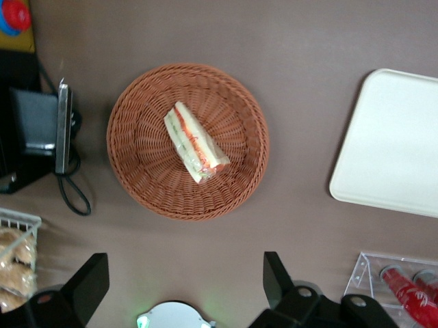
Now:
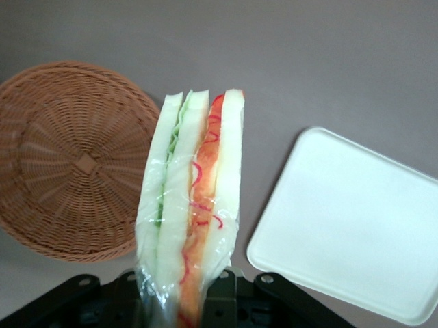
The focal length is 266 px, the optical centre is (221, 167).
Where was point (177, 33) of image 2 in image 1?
[241, 13]
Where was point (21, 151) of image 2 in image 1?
[137, 145]
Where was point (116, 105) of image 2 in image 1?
[203, 91]
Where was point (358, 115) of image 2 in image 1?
[419, 48]
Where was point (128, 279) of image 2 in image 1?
on the gripper
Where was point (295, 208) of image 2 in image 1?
[367, 145]
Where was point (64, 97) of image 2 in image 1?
[160, 94]
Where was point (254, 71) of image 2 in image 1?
[316, 30]
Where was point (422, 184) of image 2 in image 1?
out of view
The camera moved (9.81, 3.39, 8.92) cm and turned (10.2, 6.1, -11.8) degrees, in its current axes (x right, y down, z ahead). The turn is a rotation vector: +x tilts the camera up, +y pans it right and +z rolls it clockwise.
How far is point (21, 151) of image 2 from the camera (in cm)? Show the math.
Match in image 1: (137, 145)
Lens distortion: small
With the camera's turn undone = (137, 145) rotated by (-10.2, -6.1, 11.8) degrees = (107, 172)
Parallax in x = 107 - 21 = 86 px
Pixels from centre = 107 - 221 = -114 px
Depth = (focal length * move right - pixels from centre * move ahead) / parallax = (266 * 9.81 - (-114) * 8.92) / 86 = (2609.46 - (-1016.88)) / 86 = 3626.34 / 86 = 42.2 cm
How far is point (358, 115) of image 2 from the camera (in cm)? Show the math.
Match in image 1: (419, 48)
Lens distortion: small
With the camera's turn undone = (419, 48) rotated by (-10.2, -6.1, 11.8) degrees = (383, 141)
Parallax in y = 141 - 115 = 26 px
Pixels from centre = 141 - 167 = -26 px
Depth = (focal length * move down - pixels from centre * move ahead) / parallax = (266 * 3.39 - (-26) * 8.92) / 26 = (901.74 - (-231.92)) / 26 = 1133.66 / 26 = 43.6 cm
